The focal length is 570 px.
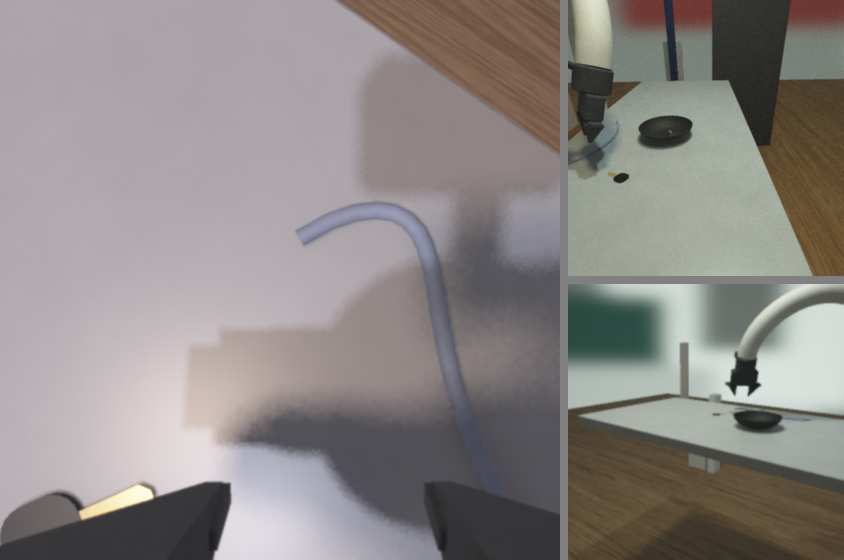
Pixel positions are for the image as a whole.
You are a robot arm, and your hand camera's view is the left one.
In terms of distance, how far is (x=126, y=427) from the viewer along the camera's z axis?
19.5 centimetres

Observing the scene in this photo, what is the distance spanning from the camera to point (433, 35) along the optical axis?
1.054 m

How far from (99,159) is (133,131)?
0.016 m

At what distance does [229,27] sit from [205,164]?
0.053 metres

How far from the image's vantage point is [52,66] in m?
0.216

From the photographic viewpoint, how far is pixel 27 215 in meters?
0.209

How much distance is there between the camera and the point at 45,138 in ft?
0.698

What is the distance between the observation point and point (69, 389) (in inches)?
7.83

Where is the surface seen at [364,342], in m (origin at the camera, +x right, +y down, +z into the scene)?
(0.029, 0.021, 0.190)

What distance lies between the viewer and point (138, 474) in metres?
0.192

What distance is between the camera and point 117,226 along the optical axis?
20.5 cm

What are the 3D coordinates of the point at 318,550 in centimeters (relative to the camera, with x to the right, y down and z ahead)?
(1.2, 8.7, 18.3)

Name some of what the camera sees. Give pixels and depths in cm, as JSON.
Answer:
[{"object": "key", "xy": [63, 513], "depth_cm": 19.0}]
